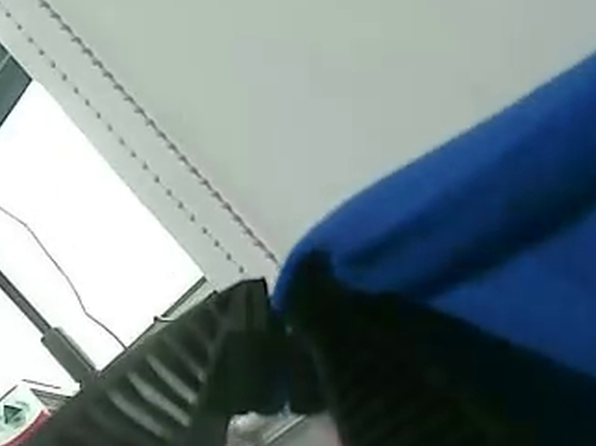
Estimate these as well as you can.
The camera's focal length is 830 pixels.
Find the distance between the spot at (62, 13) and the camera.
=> Around 670 millimeters.
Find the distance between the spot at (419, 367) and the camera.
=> Around 109 millimeters.
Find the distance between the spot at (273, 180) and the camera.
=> Around 643 millimeters.
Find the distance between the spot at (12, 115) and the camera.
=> Around 1407 millimeters.
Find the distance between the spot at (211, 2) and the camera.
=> Around 608 millimeters.
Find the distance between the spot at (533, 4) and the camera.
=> Around 509 millimeters.
